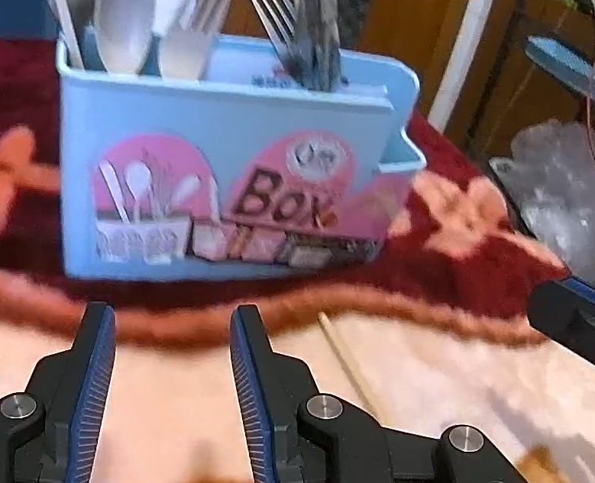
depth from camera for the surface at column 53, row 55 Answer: Approx. 380 mm.
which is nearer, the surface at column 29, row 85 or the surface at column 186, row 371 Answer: The surface at column 186, row 371.
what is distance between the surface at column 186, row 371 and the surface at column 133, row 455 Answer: Approx. 45 mm.
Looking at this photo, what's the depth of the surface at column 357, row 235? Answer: Approx. 267 mm.
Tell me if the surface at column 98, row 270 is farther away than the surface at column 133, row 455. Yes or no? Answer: Yes.
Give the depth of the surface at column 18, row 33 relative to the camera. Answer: Approx. 881 mm.
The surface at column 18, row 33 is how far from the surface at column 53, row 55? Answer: Approx. 714 mm.
